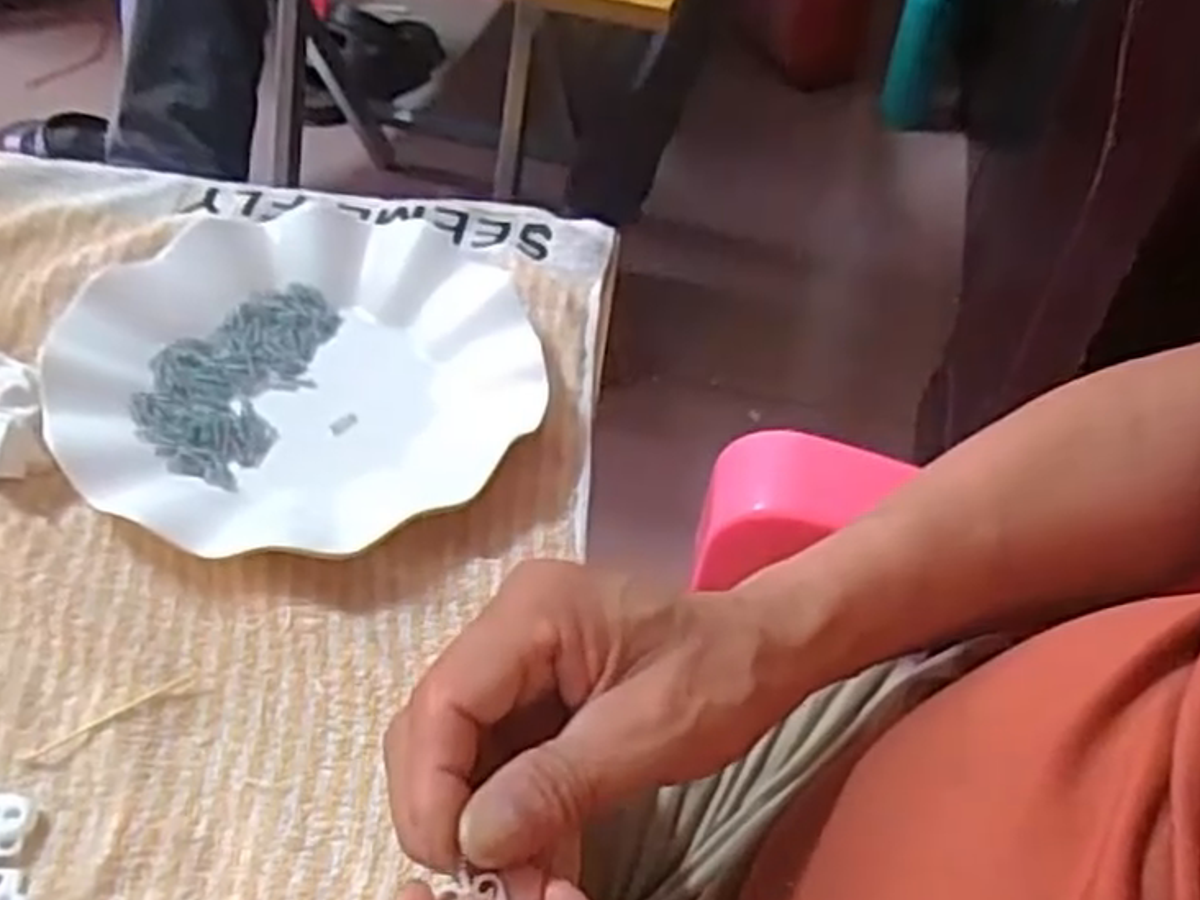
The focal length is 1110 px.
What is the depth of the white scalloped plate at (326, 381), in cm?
44.5
